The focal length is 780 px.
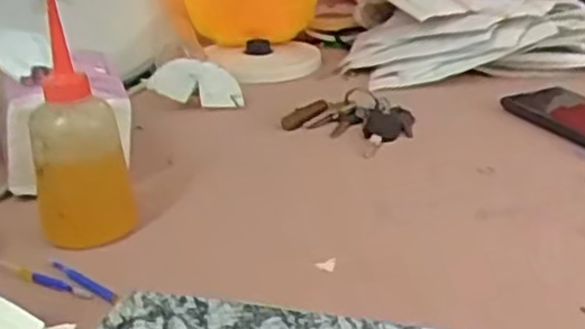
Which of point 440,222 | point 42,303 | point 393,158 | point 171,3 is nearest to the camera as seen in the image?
point 42,303

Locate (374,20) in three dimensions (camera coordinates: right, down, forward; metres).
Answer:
(0.109, -0.191, 1.035)

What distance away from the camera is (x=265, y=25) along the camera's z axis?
100.5cm

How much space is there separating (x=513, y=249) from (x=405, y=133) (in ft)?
0.730

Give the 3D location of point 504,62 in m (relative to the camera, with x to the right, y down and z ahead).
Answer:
(0.226, -0.109, 0.828)

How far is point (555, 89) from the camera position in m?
0.826

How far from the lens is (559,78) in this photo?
83.3 cm

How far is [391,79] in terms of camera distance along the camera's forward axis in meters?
0.858

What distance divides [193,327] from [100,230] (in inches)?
7.57

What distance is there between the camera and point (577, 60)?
2.746 ft

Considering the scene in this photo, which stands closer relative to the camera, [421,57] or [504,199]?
[504,199]

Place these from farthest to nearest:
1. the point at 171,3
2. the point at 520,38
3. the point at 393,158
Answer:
the point at 171,3, the point at 520,38, the point at 393,158

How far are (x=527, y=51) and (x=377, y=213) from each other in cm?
36.0

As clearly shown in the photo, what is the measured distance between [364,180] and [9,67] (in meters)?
0.282

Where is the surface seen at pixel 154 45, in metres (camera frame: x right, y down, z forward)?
(-0.170, -0.147, 0.968)

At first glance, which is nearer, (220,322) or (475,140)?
(220,322)

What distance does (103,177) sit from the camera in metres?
0.549

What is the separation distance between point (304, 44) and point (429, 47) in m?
0.199

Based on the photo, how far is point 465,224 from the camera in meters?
0.550

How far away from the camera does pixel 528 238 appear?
525 millimetres

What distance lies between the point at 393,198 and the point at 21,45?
299mm

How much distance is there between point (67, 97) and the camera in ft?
1.713

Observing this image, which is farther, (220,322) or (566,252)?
(566,252)
